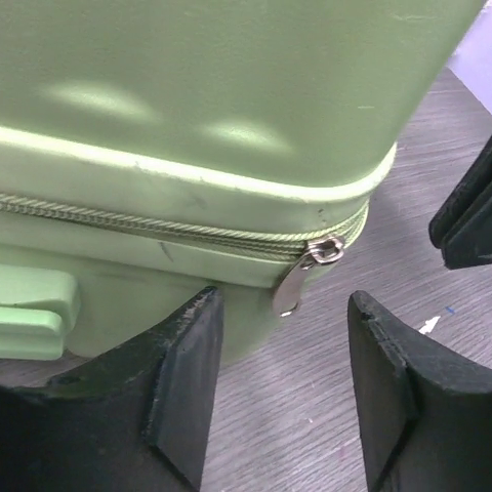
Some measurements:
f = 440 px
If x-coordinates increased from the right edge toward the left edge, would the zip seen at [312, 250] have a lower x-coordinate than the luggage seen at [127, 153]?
Yes.
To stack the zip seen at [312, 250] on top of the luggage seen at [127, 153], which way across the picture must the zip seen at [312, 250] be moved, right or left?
Left.
